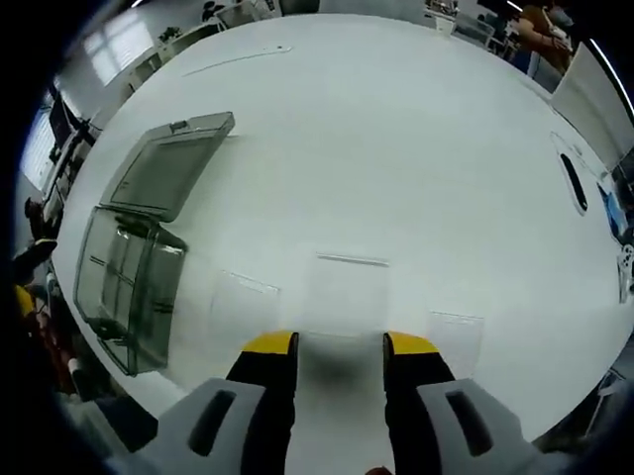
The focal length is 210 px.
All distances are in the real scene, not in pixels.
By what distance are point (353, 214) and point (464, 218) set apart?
0.09 metres

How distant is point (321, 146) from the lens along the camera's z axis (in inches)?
6.69

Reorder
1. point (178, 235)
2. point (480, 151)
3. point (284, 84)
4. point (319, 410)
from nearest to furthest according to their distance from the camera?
point (319, 410)
point (178, 235)
point (480, 151)
point (284, 84)

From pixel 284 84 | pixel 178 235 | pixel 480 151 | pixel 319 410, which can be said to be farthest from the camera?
pixel 284 84

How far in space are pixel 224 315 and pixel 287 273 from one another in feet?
0.18

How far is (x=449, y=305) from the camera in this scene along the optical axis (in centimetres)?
12.4

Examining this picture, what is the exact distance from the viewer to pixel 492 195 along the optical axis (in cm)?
15.2

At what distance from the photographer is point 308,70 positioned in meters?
0.23

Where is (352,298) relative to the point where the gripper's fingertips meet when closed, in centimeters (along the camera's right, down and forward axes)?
(0.1, -1.8, 0.1)

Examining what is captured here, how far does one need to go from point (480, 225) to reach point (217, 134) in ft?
0.78

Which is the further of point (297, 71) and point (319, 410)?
point (297, 71)

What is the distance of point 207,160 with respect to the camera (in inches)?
5.47

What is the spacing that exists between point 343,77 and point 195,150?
0.672ft

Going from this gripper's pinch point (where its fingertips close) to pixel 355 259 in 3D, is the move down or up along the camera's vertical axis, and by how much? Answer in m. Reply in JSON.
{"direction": "up", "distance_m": 0.043}

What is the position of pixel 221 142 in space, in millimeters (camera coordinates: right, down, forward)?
(-98, -87, 150)

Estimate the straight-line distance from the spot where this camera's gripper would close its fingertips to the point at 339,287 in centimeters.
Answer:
2.6

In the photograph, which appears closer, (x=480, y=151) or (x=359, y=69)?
(x=480, y=151)

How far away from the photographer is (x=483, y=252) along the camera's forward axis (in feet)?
0.44

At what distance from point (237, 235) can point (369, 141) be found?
5.42 inches

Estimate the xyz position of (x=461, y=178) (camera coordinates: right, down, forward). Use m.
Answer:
(0.116, -0.056, 0.158)

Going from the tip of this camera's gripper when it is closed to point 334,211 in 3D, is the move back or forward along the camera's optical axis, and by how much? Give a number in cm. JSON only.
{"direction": "forward", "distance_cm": 2.1}

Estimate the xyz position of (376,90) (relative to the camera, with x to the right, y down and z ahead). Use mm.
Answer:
(54, -184, 203)

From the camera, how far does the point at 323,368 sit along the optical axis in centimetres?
11.4

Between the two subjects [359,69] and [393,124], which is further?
[359,69]

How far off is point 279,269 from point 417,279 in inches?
3.66

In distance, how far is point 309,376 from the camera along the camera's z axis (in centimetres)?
11.2

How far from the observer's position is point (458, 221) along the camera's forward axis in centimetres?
14.4
